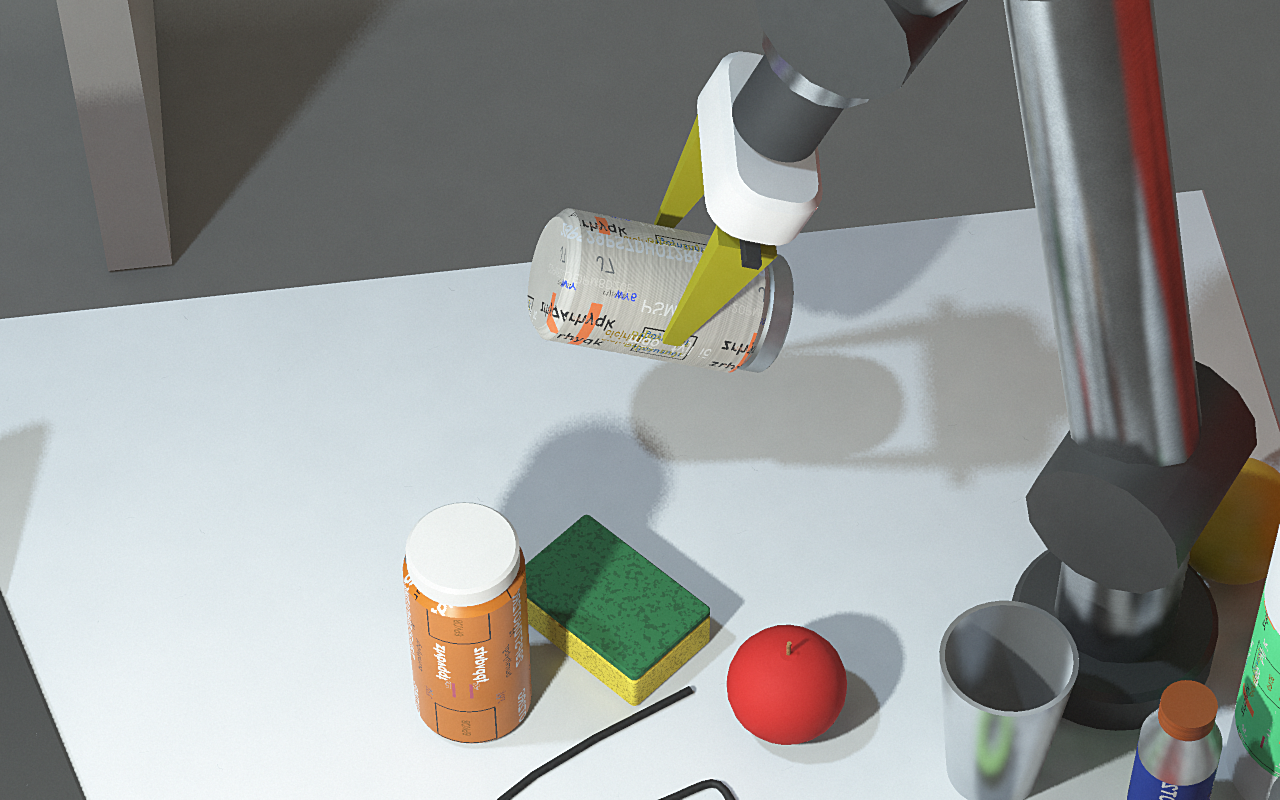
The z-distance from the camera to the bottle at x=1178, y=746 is 181 cm.
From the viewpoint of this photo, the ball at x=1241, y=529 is 194 cm away.
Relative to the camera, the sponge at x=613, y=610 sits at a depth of 194 cm.
